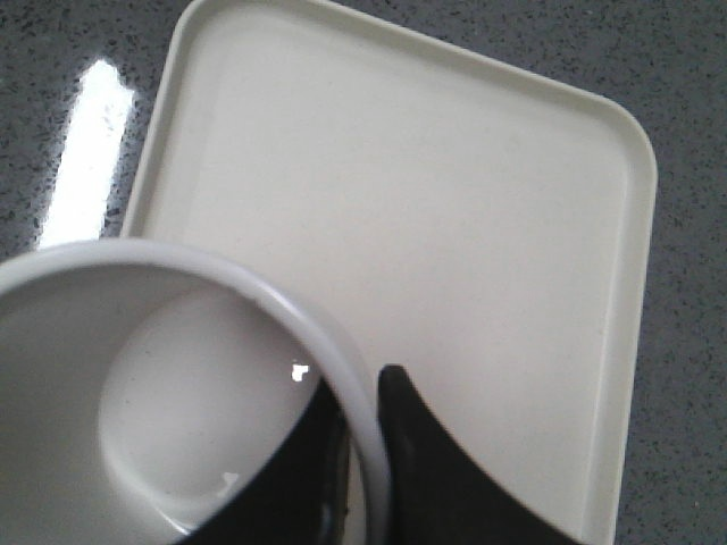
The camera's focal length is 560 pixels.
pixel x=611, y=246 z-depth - 0.269 m
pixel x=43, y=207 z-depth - 0.208 m
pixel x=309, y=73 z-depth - 0.238 m
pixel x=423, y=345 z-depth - 0.240 m
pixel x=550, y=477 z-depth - 0.250 m
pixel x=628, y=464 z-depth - 0.265 m
